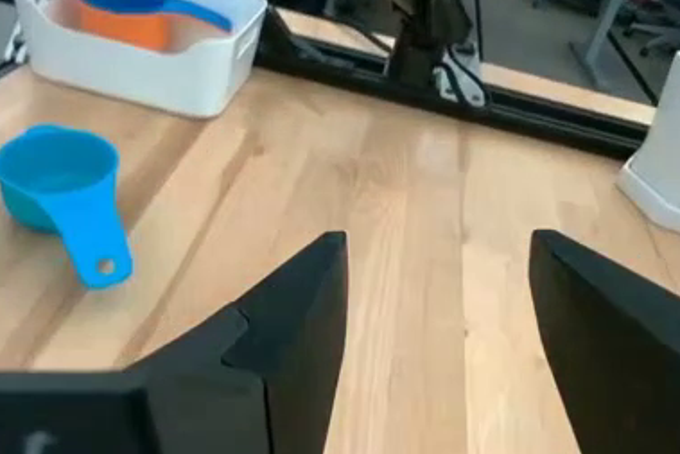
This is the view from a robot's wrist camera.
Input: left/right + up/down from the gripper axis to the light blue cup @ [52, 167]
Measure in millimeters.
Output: Left: 234 millimeters / down: 90 millimeters
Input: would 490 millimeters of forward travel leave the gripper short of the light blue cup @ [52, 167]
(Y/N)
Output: N
